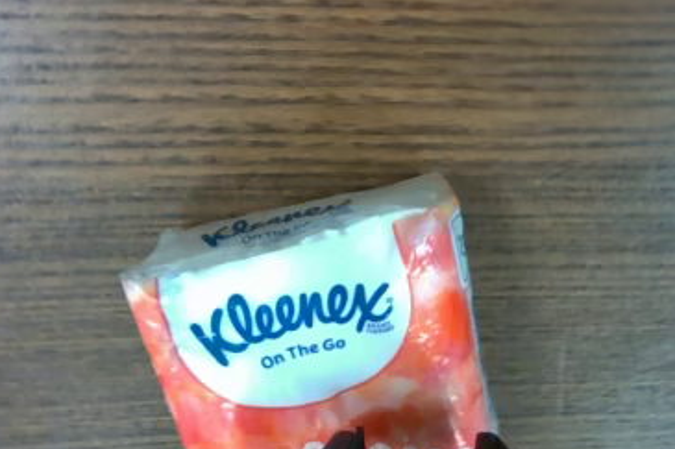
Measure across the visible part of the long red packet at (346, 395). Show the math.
True span ~ 5.0 cm
Opposite edges: (180, 432), (480, 367)
Span in pixels = sqrt((480 - 180)**2 + (432 - 367)**2) = 307 px
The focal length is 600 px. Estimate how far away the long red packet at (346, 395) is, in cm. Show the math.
Distance = focal length * true span / span in pixels = 600 * 5.0 / 307 = 9.8 cm
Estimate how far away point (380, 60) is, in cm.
10.9
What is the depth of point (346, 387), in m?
0.096
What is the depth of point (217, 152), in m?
0.110
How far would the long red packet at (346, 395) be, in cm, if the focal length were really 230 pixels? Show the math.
Distance = focal length * true span / span in pixels = 230 * 5.0 / 307 = 3.7 cm
